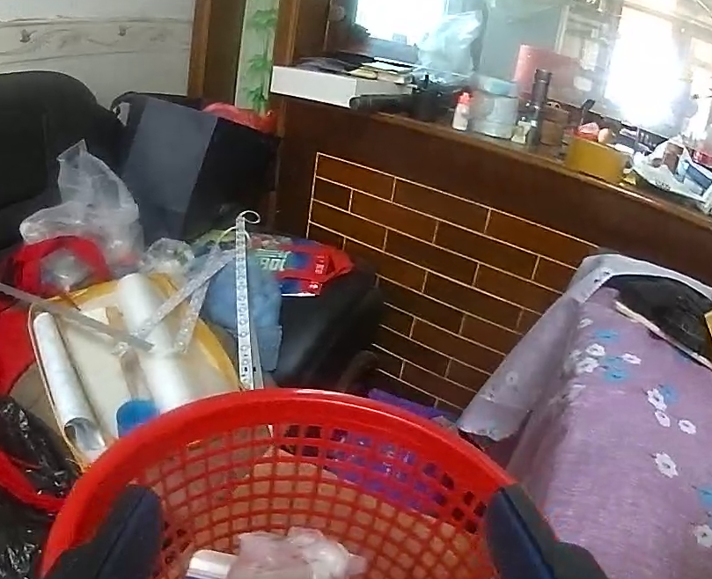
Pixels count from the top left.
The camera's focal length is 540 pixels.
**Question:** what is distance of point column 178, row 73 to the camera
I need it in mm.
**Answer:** Roughly 1452 mm from the viewpoint.

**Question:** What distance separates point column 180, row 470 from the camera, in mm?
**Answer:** Its depth is about 234 mm.

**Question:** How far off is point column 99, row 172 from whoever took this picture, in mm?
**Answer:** 844 mm, roughly.

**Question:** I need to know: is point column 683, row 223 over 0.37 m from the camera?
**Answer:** yes

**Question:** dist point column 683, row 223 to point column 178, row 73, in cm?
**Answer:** Roughly 135.9 cm.

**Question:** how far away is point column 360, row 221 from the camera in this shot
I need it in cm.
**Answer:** Looks like 111.2 cm.

